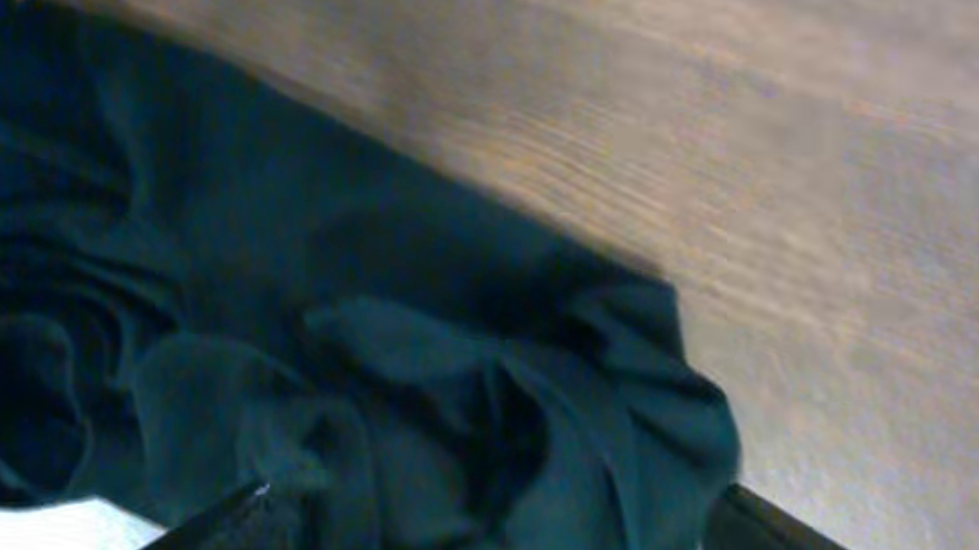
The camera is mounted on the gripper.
1. Fingertips to the black fabric at pixel (x=238, y=306), what's the distance?
(A) 16.9 centimetres
(B) 11.9 centimetres
(A) 16.9 centimetres
